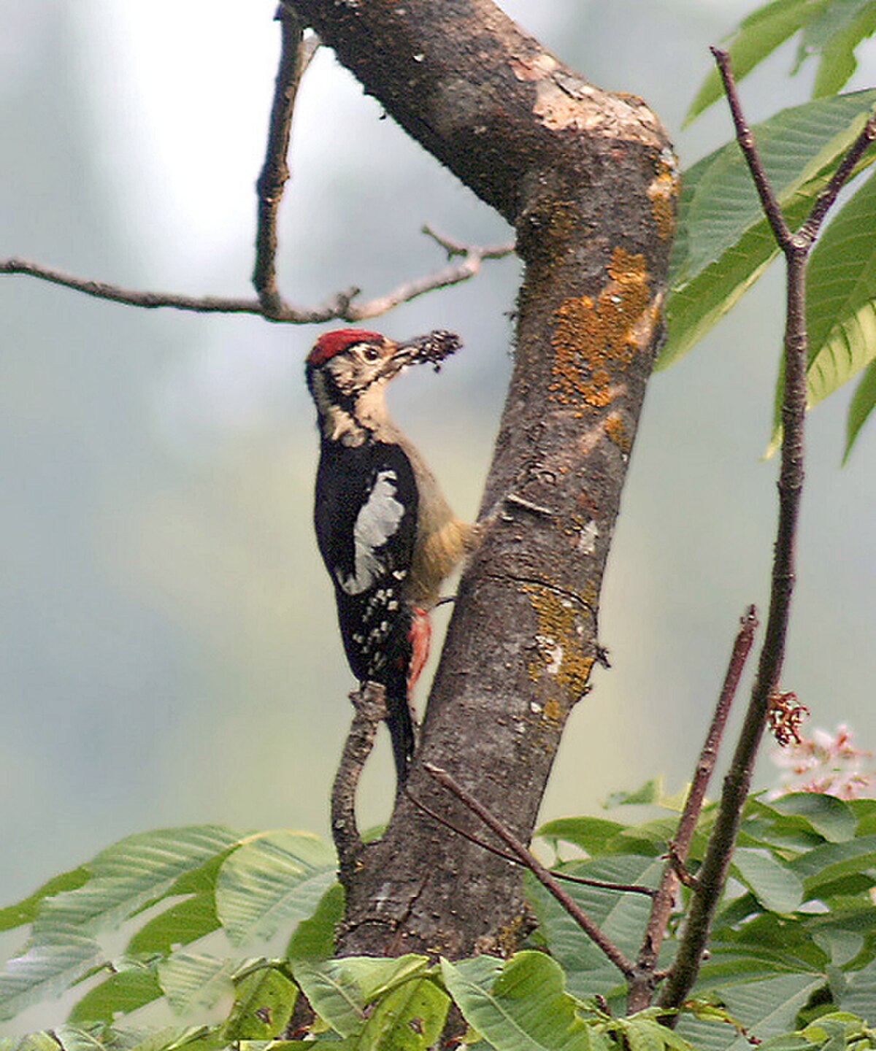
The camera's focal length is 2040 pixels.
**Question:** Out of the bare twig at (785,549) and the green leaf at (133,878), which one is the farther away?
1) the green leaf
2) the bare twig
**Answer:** 1

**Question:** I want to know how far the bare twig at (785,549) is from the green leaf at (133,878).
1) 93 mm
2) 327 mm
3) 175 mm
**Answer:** 2

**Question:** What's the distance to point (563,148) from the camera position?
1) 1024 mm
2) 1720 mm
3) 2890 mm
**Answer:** 1

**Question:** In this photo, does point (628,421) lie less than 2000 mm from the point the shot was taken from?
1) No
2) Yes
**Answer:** 2

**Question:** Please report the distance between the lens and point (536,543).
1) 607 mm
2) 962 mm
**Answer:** 2

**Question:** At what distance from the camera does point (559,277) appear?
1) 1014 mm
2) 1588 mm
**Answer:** 1

